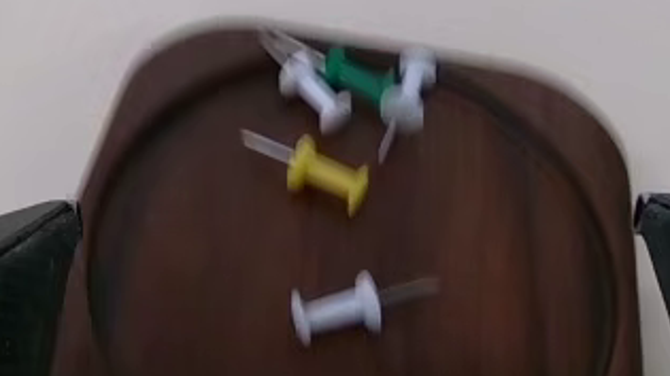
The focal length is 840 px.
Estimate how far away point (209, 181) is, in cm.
15.8
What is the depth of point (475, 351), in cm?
14.1
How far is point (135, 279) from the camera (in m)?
0.145
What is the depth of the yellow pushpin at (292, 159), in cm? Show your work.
True span ≈ 2.6 cm
Opposite edges: (244, 133), (362, 197)
Span in pixels = √((362 - 244)² + (197 - 133)²) = 134 px
Distance from the camera = focal length × true span / span in pixels = 840 × 2.6 / 134 = 16.3 cm
